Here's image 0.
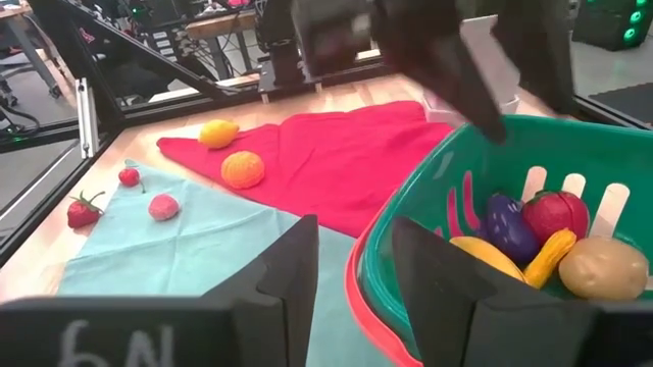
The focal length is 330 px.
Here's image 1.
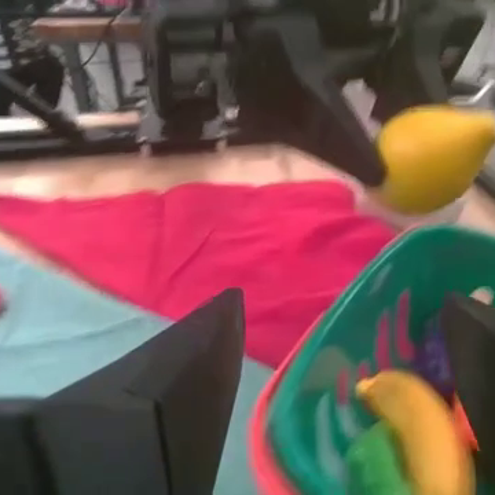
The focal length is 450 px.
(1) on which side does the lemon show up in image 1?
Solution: Right
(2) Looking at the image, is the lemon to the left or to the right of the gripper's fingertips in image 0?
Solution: Left
